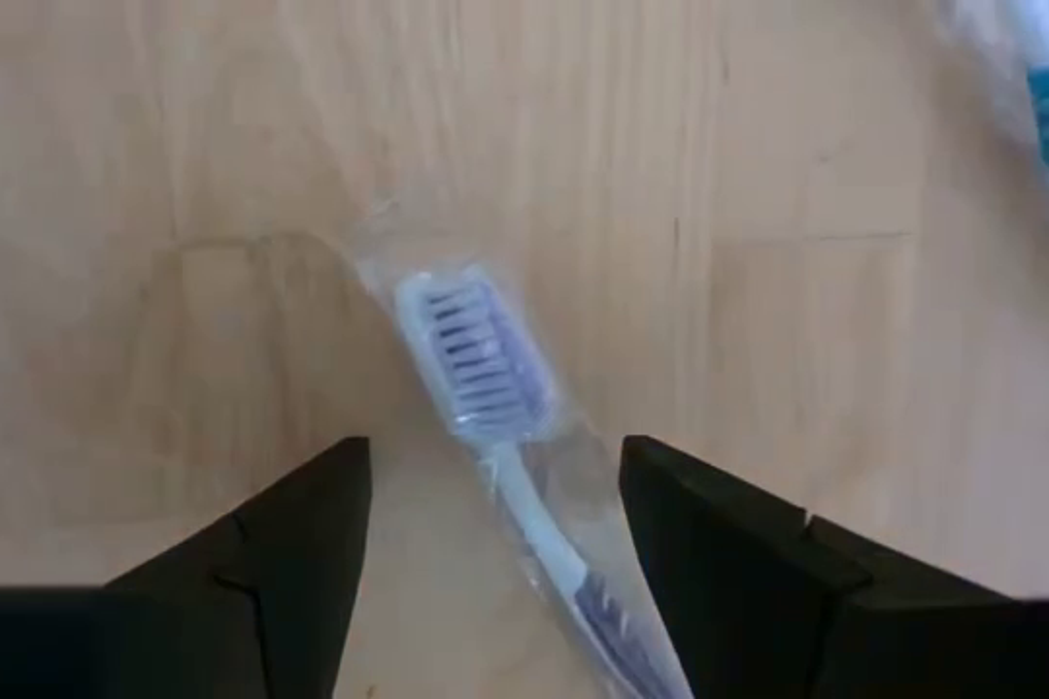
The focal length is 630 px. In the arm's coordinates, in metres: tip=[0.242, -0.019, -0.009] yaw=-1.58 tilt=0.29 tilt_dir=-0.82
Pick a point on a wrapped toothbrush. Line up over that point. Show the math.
Wrapped toothbrush: at (478, 379)
Going straight down, the gripper lands at: (495, 458)
Offset right in the image ≈ -0.004 m
Offset up in the image ≈ 0.014 m
Image right, in the arm's axes = (cos(yaw), sin(yaw)) = (cos(-1.58), sin(-1.58)) = (-0.009, -1.000)
Image up, in the arm's axes = (-sin(yaw), cos(yaw)) = (1.000, -0.009)
Move = offset right × image right + offset up × image up = -0.004 × (-0.009, -1.000) + 0.014 × (1.000, -0.009) = (0.014, 0.004) m
New position = tip + move = (0.242, -0.019) + (0.014, 0.004) = (0.256, -0.015) m
Length of the move = √(0.014² + 0.004²) = 0.015 m
Lined up to begin with (within 0.02 m)? 0.015 < 0.02, so yes
